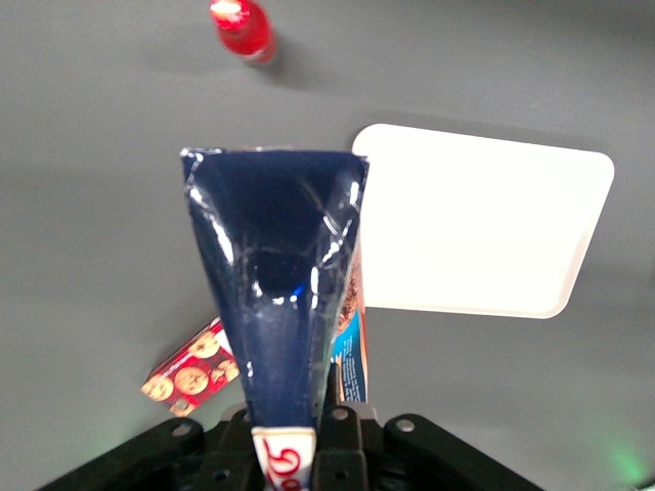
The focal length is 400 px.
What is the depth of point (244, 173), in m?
0.079
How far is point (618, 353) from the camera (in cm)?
62.7
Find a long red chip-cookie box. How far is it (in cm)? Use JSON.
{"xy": [201, 367], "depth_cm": 55.8}
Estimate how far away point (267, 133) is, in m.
0.499
